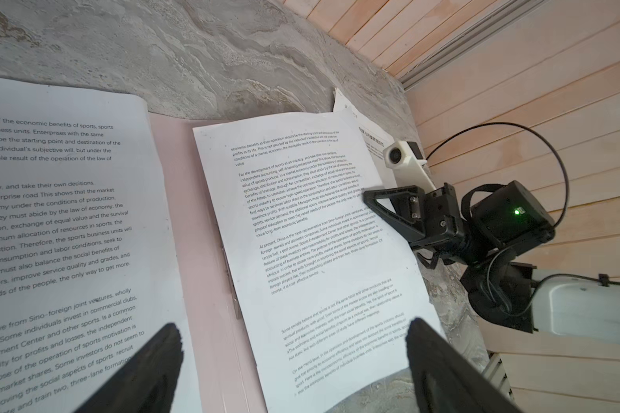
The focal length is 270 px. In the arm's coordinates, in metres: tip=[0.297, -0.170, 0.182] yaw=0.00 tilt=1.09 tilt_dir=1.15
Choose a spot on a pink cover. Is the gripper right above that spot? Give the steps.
Pink cover: pixel (226, 366)
Spot straight below the gripper: (157, 335)
Error right in the picture ≈ 0.063 m
Error up in the picture ≈ -0.024 m
Picture right, in the arm's axes = (cos(yaw), sin(yaw)) = (cos(0.00), sin(0.00)) = (1.000, 0.000)
Picture up, in the arm's axes = (-sin(yaw), cos(yaw)) = (0.000, 1.000)
Move = error right × picture right + error up × picture up = 0.063 × (1.000, 0.000) + (-0.024) × (0.000, 1.000) = (0.063, -0.024) m
Goal = tip + move = (0.297, -0.170) + (0.063, -0.024) = (0.360, -0.194) m
Distance to move = √(0.063² + (-0.024)²) = 0.067 m
Lined up (within 0.02 m)? 0.067 ≥ 0.02, so no
